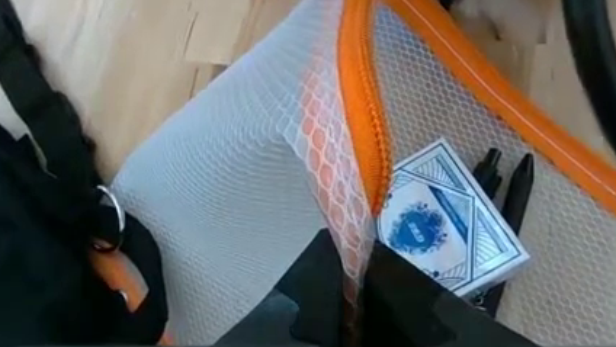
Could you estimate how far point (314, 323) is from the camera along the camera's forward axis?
0.207 ft

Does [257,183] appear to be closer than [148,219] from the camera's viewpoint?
Yes

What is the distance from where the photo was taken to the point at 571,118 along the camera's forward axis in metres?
0.23

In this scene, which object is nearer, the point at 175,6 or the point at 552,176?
the point at 552,176

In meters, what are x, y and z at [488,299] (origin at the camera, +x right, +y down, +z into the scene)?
(0.082, 0.057, 0.214)

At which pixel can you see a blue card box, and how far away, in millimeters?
[446, 227], 209 millimeters

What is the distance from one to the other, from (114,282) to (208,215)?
7.1 cm

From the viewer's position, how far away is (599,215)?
21.6 centimetres

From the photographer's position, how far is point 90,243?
10.15 inches

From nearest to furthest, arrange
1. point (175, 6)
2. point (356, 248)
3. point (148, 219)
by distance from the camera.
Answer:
point (356, 248)
point (148, 219)
point (175, 6)

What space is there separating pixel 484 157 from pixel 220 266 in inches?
5.61

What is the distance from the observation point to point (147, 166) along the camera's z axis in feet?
0.84

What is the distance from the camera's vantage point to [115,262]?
259 mm

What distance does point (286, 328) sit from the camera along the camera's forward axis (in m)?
0.06

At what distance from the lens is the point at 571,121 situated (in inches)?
9.10

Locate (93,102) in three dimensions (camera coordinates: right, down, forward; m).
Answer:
(-0.141, -0.047, 0.308)

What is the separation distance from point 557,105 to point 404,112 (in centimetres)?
7.5

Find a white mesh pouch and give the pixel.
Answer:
(273, 180)

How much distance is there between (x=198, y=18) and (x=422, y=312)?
0.935ft
